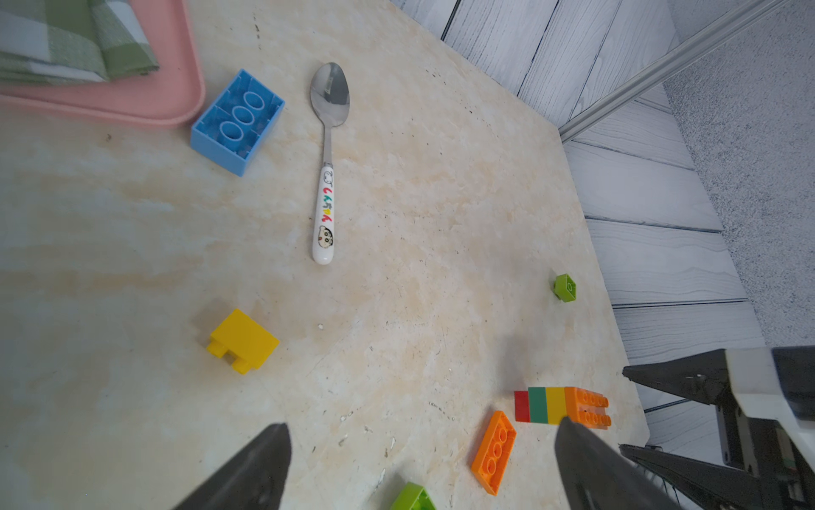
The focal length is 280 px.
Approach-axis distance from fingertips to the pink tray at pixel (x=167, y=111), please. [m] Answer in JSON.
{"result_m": 0.144}

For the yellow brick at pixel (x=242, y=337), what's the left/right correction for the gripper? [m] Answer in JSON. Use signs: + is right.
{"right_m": -0.103}

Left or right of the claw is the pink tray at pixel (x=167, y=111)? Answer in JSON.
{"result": "left"}

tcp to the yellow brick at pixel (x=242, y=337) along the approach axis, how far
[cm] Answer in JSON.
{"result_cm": 7.1}

